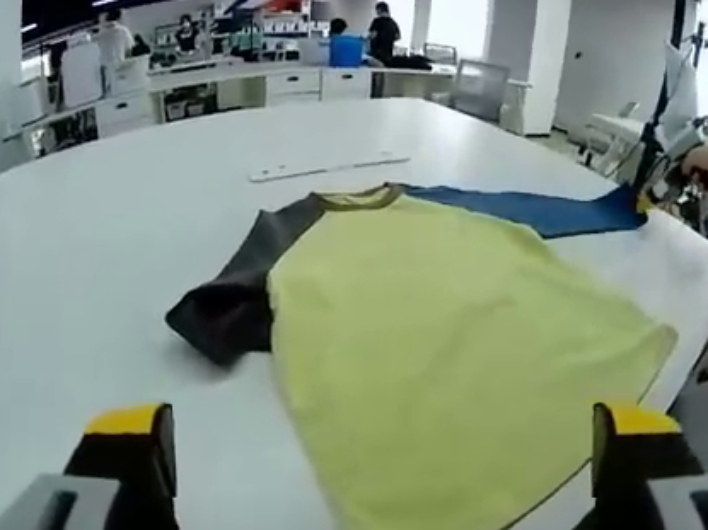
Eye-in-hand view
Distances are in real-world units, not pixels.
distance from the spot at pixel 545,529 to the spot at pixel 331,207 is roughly forty-four centimetres
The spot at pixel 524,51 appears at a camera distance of three hundred fifty-three centimetres.
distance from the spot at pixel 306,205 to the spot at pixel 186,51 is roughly five hundred seventy-five centimetres
